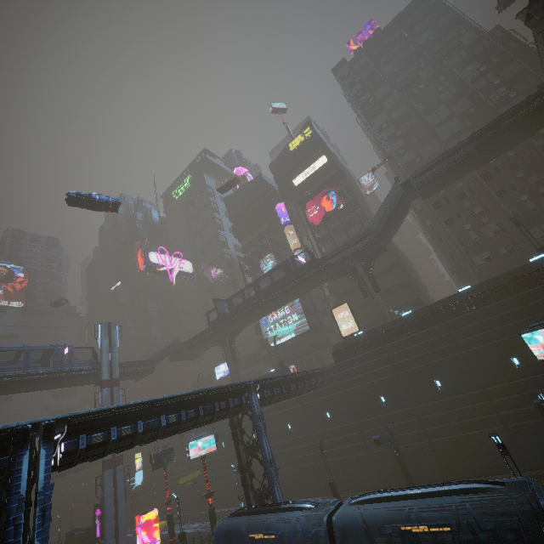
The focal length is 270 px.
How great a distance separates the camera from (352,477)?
2806 cm

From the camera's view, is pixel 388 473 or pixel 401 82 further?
pixel 401 82

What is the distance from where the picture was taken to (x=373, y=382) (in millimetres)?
28297

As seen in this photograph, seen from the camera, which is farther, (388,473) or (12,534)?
(388,473)

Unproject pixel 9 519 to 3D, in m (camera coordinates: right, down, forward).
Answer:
(-9.48, 8.96, 9.84)

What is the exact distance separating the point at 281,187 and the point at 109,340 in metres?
40.6

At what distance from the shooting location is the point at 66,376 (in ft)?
111

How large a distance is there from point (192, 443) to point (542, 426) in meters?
28.3

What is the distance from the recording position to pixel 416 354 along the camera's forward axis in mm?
26469

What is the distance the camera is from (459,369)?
24391mm

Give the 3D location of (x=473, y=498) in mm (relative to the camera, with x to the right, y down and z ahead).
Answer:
(14446, 16279, 19547)

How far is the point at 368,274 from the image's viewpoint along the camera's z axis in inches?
1358

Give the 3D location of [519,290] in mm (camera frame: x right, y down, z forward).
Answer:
(21023, 1551, 23078)

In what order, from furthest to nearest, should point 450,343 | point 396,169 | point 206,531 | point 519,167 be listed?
point 396,169 > point 519,167 > point 206,531 > point 450,343

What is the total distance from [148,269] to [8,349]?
35.4 meters

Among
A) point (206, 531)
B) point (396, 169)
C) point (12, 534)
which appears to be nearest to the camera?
point (12, 534)

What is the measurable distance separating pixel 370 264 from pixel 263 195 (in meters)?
32.9

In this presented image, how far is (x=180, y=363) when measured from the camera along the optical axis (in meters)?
76.2

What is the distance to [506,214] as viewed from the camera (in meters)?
32.1

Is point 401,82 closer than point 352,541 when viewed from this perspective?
No

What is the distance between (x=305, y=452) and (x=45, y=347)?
111 feet

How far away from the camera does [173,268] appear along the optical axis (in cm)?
7019

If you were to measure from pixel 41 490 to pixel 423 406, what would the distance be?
90.8 feet
